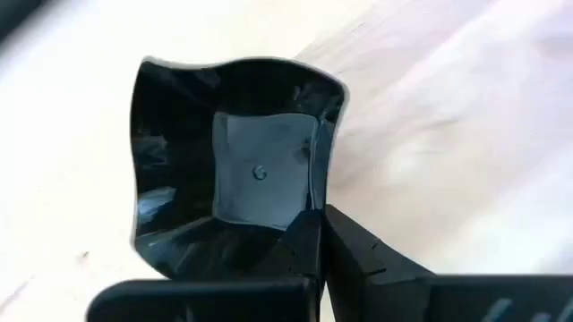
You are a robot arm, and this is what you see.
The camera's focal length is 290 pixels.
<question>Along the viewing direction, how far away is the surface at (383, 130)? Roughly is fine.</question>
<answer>16 cm</answer>
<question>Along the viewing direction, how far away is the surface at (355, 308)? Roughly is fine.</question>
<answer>6 cm</answer>
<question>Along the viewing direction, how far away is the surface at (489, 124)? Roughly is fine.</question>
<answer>15 cm</answer>
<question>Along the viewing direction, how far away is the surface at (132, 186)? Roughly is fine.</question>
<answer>17 cm</answer>
